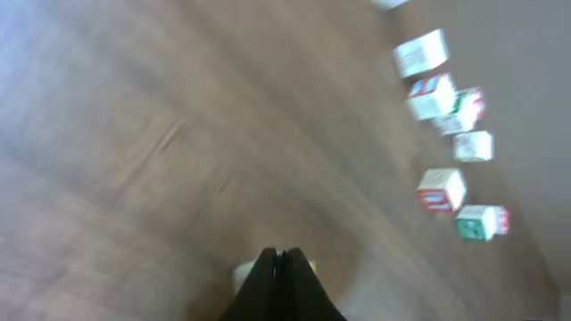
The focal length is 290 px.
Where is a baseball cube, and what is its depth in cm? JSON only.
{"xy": [441, 190], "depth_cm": 26.8}
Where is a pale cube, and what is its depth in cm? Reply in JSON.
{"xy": [431, 98], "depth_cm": 27.1}
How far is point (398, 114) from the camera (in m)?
0.273
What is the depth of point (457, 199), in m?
0.273
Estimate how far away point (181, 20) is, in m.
0.147
